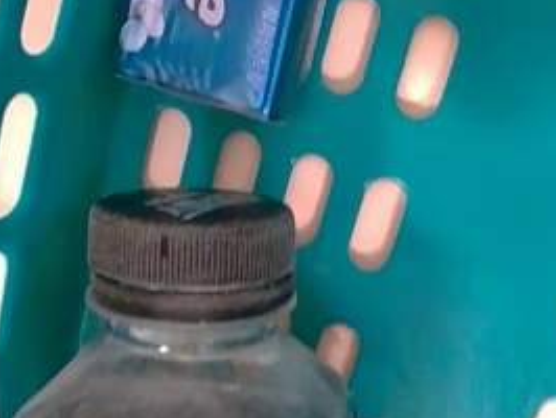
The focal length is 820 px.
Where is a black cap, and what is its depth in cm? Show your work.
Location: (172, 253)
Edge pixels: (88, 256), (293, 256)
Span in pixels = 293 - 88 = 205 px
Physical span: about 3.8 cm
Depth = focal length * physical span / span in pixels = 820 * 3.8 / 205 = 15.2 cm
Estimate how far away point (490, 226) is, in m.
0.19
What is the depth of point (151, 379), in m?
0.15
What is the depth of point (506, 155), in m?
0.18
